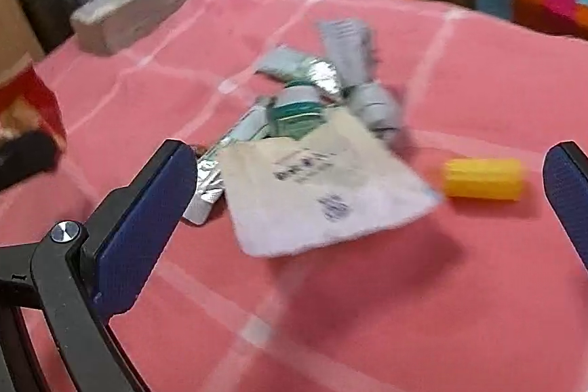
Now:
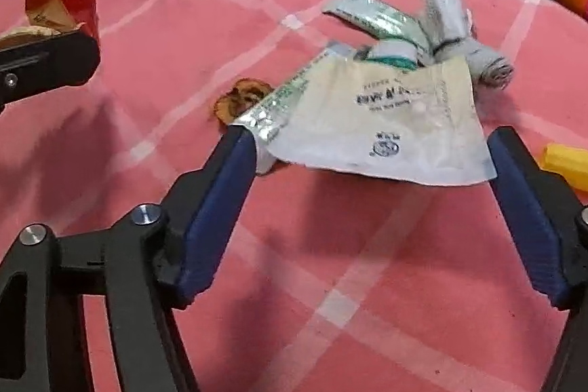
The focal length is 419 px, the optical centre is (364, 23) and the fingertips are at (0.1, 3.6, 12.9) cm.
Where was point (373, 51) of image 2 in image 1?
[278, 101]
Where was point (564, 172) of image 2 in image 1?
[469, 186]
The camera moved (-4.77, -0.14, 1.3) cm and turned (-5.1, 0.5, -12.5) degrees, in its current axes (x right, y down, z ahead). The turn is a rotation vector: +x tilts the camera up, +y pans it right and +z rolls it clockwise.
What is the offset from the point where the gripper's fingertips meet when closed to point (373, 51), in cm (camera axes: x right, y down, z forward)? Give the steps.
Match in image 1: (278, 101)
Lens distortion: small
Corrected for the turn = (278, 101) rotated by (5.1, -0.5, 12.5) degrees = (264, 43)
Parallax in x = 264 − 373 = -109 px
Pixels from centre = 264 − 364 = -100 px
Depth = (focal length × move right − pixels from centre × move ahead) ÷ parallax = (419 × (-4.77) − (-100) × 1.3) ÷ (-109) = (-1998.63 − (-130)) ÷ (-109) = -1868.63 ÷ (-109) = 17.1 cm
Right of the camera = (x − centre x) × depth ÷ focal length = (373 − 364) × 17.1 ÷ 419 = 0.4 cm
Down from the camera = (y − centre y) × depth ÷ focal length = (51 − 23) × 17.1 ÷ 419 = 1.1 cm
Offset = (right, down, depth) − fingertips = (0.4, 1.1, 17.1) − (0.1, 3.6, 12.9) = (0.3, -2.5, 4.2) cm
Would the fingertips close on that exact spot? no
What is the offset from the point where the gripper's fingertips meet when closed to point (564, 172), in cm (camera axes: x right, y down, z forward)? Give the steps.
Match in image 1: (469, 186)
Lens distortion: too large to triangulate
Estimated depth ≈ 13.0 cm
Right of the camera ≈ 7.1 cm
Down from the camera ≈ 5.3 cm
Offset = (right, down, depth) − fingertips = (7.1, 5.3, 13.0) − (0.1, 3.6, 12.9) = (7.0, 1.7, 0.1) cm
Would the fingertips close on that exact spot? no
